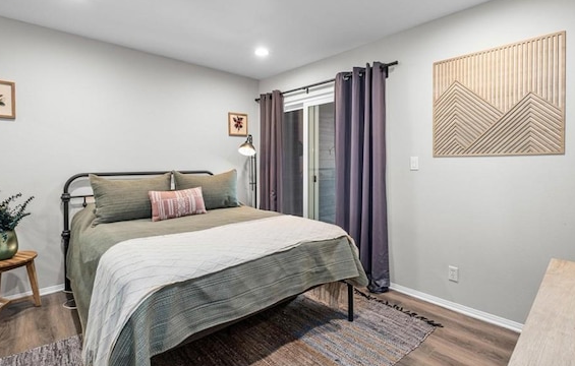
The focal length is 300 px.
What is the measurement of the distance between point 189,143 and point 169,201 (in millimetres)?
1246

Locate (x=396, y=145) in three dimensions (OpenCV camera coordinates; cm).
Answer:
(107, -37, 298)

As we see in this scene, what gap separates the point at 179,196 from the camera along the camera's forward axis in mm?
2813

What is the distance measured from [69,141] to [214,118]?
1674 millimetres

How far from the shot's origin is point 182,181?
10.2 feet

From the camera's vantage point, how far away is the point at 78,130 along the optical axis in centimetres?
292

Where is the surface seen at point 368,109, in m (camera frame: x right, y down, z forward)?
(0.82, -0.75, 3.06)

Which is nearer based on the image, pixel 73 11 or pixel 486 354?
pixel 486 354

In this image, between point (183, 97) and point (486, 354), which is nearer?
point (486, 354)

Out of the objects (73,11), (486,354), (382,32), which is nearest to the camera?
(486,354)

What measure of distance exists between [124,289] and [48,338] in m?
1.34

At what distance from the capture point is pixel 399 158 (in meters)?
2.97

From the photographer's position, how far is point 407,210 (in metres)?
2.93

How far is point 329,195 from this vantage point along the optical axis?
3860 millimetres

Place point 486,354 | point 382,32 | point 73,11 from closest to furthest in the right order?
point 486,354 → point 73,11 → point 382,32

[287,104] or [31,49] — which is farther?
[287,104]

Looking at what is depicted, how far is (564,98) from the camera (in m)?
2.08

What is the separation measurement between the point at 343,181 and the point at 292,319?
1.55 m

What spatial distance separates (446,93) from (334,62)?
1.36 m

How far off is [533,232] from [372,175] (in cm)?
131

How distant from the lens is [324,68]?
11.9ft

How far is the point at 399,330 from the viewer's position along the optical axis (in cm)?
228

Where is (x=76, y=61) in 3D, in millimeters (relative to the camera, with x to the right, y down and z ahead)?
(-2086, -1204, 2880)
